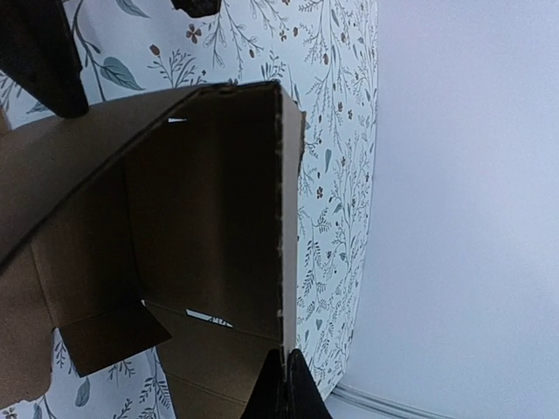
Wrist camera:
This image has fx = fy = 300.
If you stretched a string from pixel (498,130) straight to pixel (366,180), how long would it be in millimetres? Roughly is fine. Leave out the unit. 268
Tell me the distance from the viewpoint to pixel (420,261). Answer in millimetres. Roughly is fine. Leave out the unit. 537
Find how much deeper pixel (448,295) is than pixel (155,393) in this image. Answer in millimetres. Roughly is fine. Leave out the unit. 317
i need the depth for pixel (366,180)
Answer in millimetres. Roughly is fine. Leave out the unit. 532
depth from camera for pixel (307,268)
Answer in millimetres. Roughly is fine. Leave out the unit. 383
what depth is pixel (498,130) at
Answer in millimetres. Roughly is fine. Leave out the unit. 418
